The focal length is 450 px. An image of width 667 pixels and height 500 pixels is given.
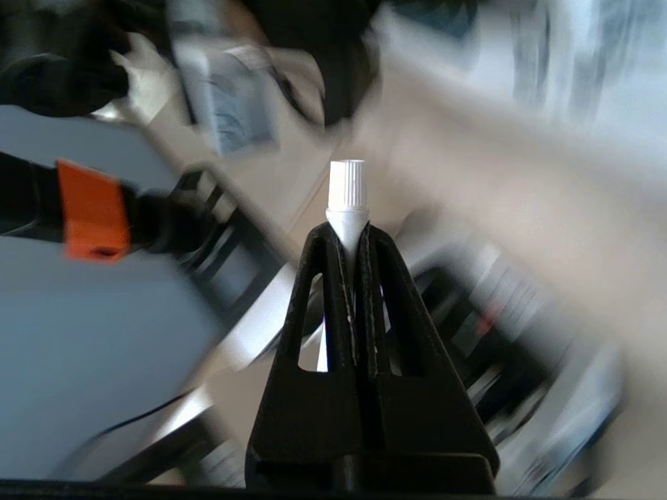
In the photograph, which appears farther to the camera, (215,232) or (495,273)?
(215,232)

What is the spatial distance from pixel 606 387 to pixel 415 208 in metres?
0.144

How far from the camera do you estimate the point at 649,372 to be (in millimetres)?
219

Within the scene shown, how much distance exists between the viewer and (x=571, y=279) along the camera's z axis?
0.239 meters

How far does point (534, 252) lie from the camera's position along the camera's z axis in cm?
24.9

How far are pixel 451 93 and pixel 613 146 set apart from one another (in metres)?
0.094

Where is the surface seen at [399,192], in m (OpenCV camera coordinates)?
(0.044, -0.039, 0.301)

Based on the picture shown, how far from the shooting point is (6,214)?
38.6cm

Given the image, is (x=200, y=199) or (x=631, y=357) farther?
(x=200, y=199)

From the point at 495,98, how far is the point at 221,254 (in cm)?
45.7

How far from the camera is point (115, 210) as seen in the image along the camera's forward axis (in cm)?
49.6

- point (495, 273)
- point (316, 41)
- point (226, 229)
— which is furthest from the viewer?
point (226, 229)

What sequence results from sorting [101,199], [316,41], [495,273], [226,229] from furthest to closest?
1. [226,229]
2. [101,199]
3. [495,273]
4. [316,41]

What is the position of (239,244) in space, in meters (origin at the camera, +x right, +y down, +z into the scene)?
(-0.132, -0.008, 0.611)

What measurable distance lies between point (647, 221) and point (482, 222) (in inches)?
3.09

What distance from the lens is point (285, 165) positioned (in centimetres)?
144.7

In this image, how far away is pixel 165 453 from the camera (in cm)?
30.1

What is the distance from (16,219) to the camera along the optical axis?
0.393 m

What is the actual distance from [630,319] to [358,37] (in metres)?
0.189

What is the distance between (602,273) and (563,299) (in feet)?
0.075

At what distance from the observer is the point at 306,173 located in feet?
4.553

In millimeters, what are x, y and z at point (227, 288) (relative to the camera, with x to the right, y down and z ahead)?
(-152, 55, 626)
